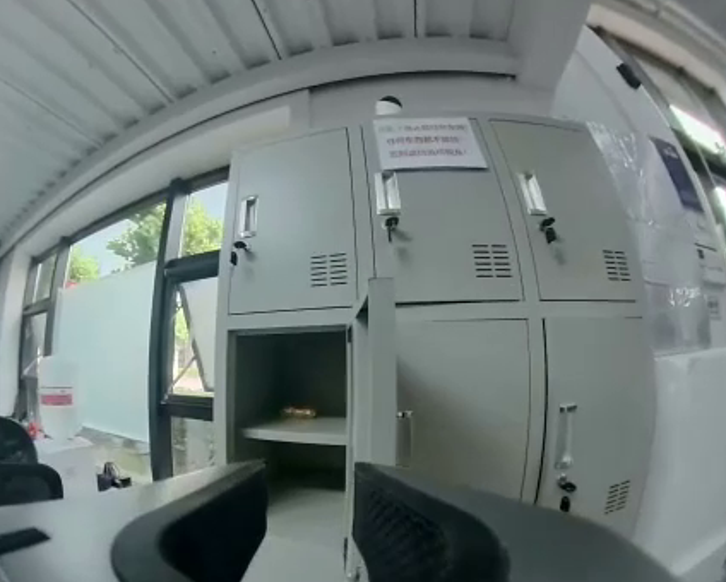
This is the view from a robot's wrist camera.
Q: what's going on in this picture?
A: a dark gripper is in front of a block of grey metal lockers by a window, with one lower locker open and a small item on its shelf.
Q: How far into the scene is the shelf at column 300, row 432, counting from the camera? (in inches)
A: 17.6 inches
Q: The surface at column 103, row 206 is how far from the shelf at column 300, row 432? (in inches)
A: 98.4 inches
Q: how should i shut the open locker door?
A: swing it gently closed on its hinges
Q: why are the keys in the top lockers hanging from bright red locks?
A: the locks on the top lockers are actually black, not bright red.
